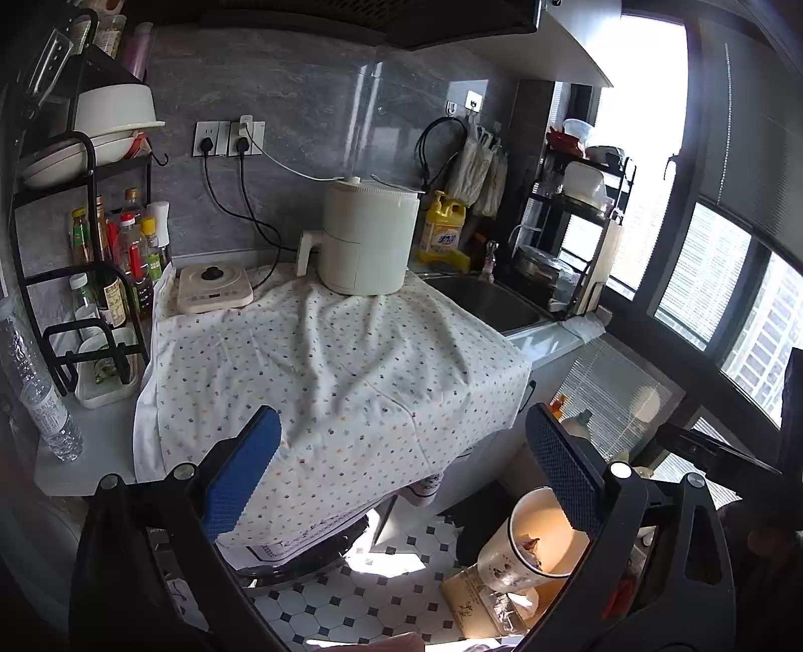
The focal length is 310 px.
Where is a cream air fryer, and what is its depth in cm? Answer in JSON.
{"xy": [364, 243], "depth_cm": 64.7}
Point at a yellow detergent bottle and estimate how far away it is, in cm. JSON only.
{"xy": [447, 213], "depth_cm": 95.0}
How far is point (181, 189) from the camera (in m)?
0.55
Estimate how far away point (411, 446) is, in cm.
48.0
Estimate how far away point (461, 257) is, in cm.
100.1
